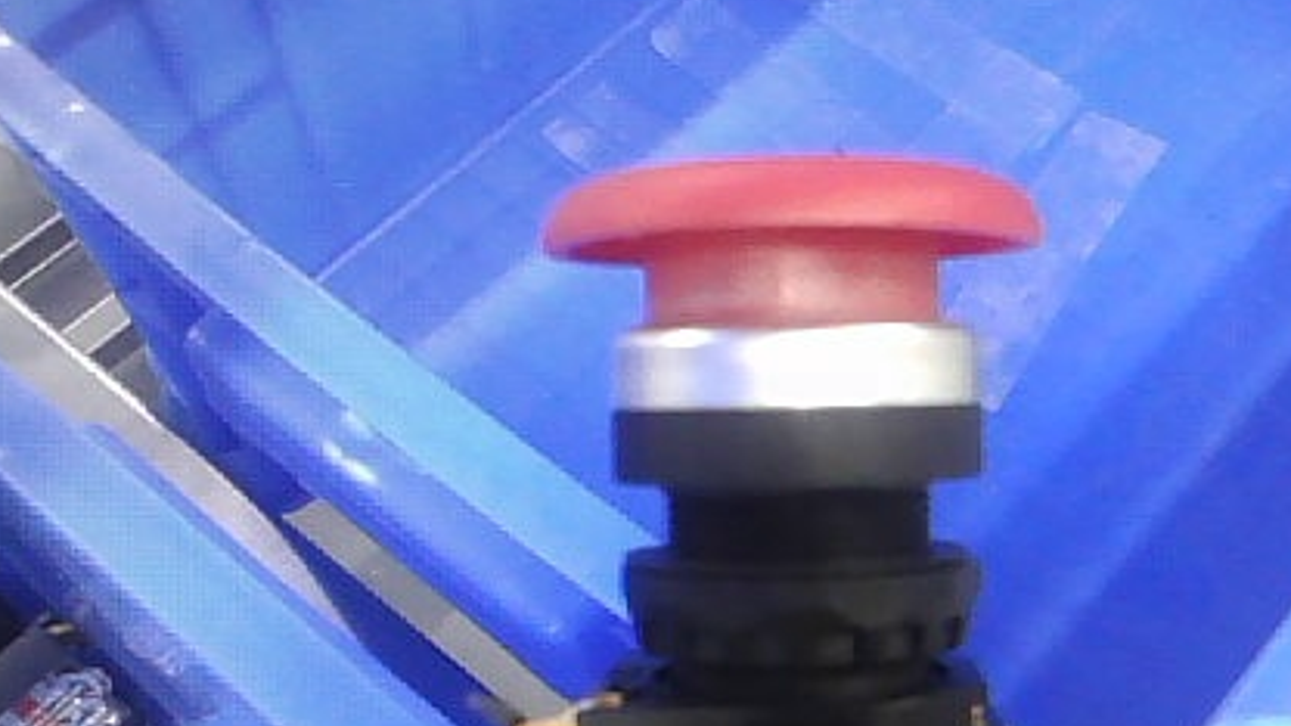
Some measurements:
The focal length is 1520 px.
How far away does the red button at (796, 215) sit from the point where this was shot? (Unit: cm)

around 10.4 centimetres

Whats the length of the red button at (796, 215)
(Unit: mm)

around 37 millimetres

